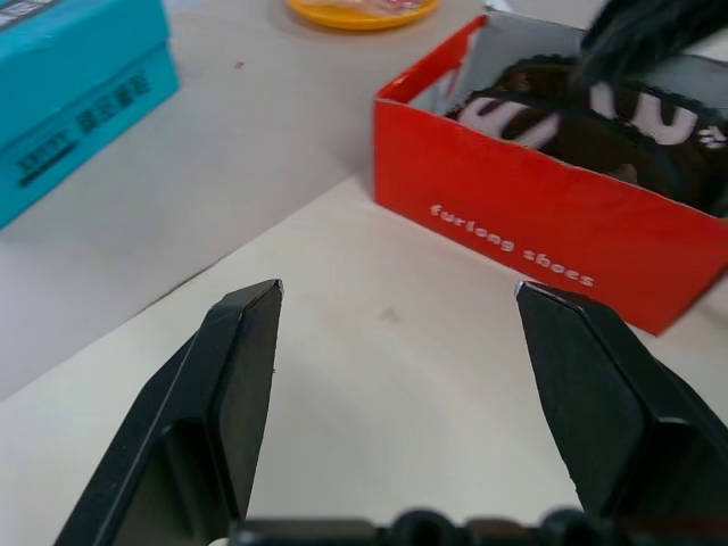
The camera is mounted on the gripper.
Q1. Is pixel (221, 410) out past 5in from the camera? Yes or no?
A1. No

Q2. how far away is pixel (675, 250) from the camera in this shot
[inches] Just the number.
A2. 8.1

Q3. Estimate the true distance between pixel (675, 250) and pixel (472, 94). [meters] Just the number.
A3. 0.150

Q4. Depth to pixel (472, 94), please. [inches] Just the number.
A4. 11.2

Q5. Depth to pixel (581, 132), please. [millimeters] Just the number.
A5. 243

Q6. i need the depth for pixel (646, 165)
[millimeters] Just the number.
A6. 234

